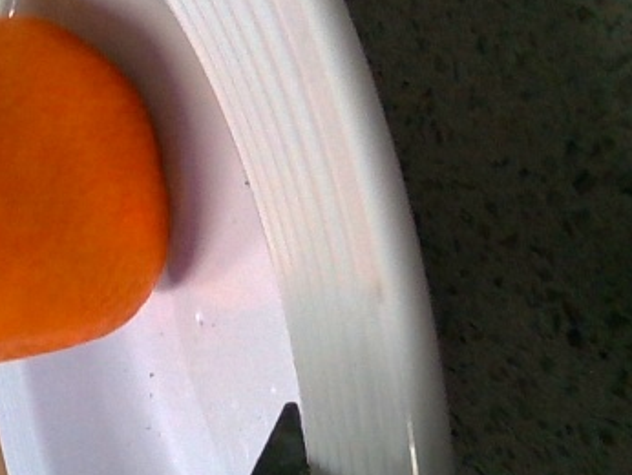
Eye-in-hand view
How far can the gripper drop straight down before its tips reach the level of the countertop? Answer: I'd estimate 3.0 cm.
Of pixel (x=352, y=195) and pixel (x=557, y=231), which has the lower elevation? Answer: It's pixel (x=557, y=231).
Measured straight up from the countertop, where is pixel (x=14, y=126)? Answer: Its height is 4.4 cm.
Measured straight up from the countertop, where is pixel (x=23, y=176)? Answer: It's 4.5 cm up.
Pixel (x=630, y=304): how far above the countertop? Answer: Its height is 0.0 cm.
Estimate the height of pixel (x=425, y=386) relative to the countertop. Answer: It's 4.4 cm up.
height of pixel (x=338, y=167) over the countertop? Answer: It's 4.3 cm up.
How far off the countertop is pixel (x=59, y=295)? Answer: It's 4.3 cm up.
